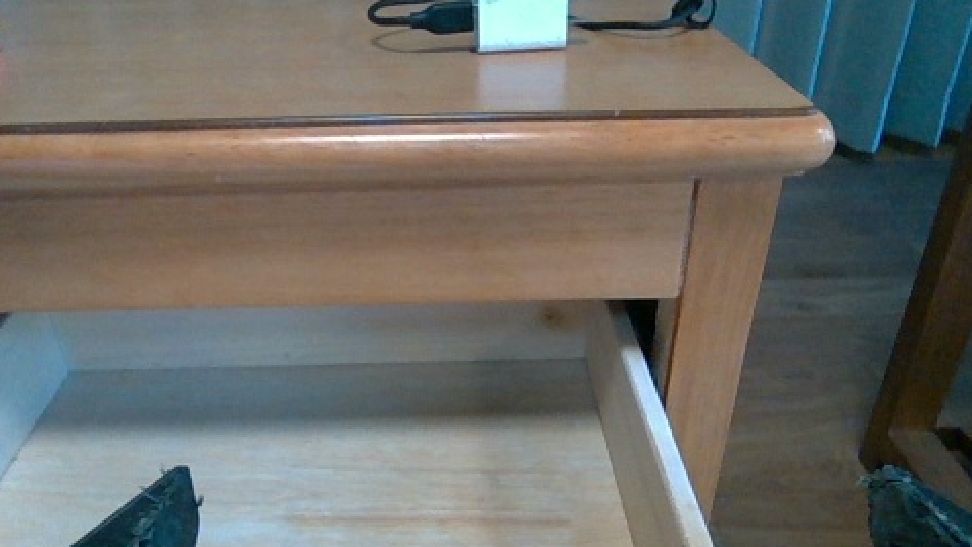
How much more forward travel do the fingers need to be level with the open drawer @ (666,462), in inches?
7.3 inches.

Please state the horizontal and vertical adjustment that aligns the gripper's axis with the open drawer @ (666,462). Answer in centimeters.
8.0 centimeters to the right; 15.5 centimeters down.

